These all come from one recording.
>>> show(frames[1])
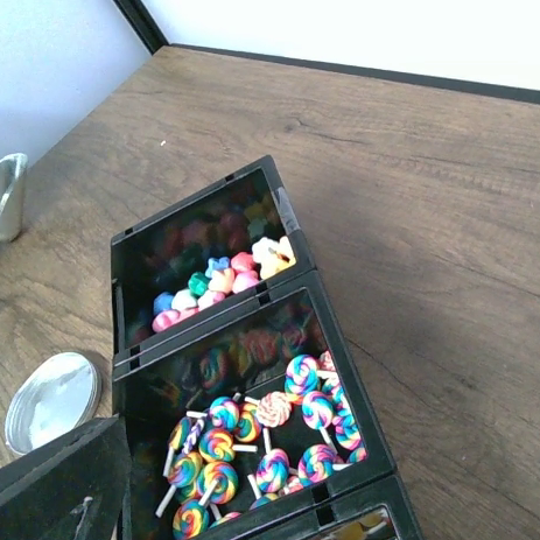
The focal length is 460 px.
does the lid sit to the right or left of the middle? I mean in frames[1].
left

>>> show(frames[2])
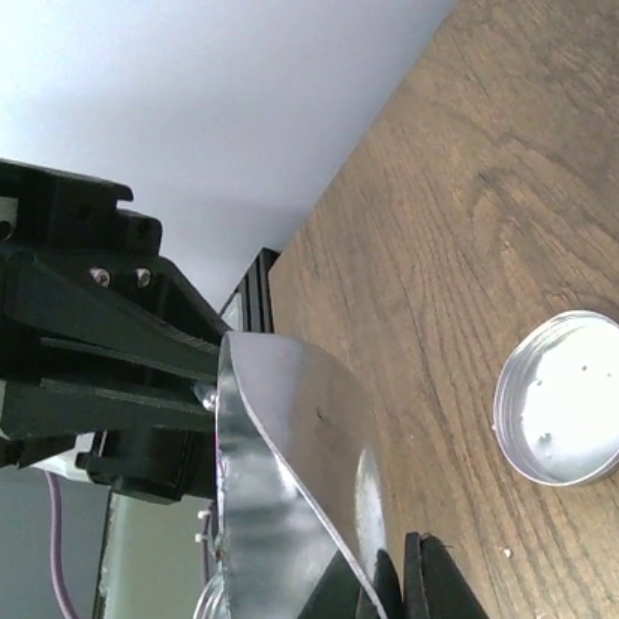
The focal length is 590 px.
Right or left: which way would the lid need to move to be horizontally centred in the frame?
left

